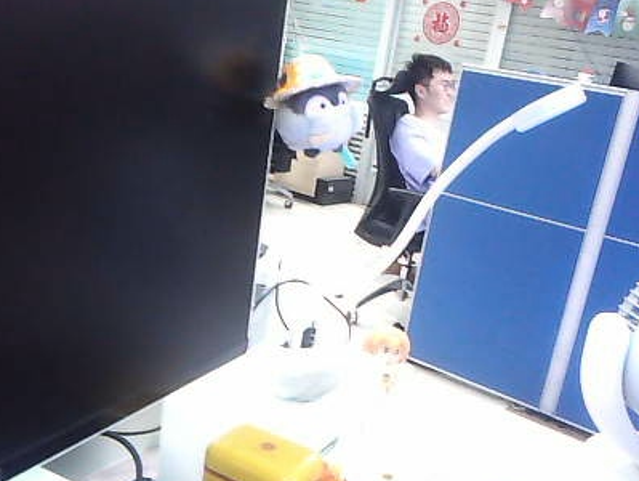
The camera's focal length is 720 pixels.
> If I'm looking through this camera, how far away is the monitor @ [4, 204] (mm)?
376 mm
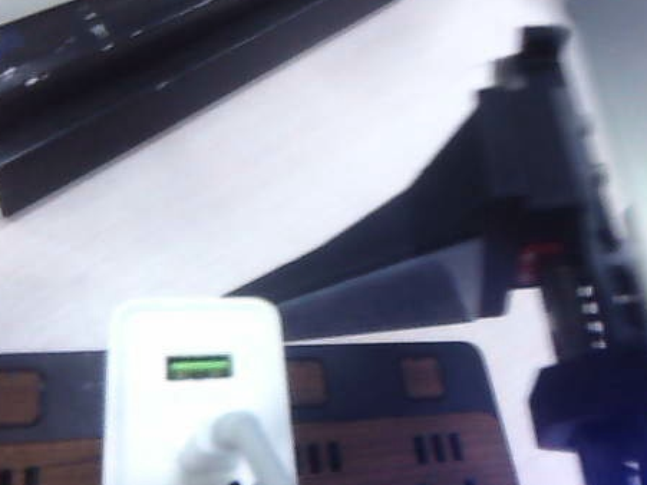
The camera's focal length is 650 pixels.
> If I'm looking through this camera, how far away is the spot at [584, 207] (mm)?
127 mm
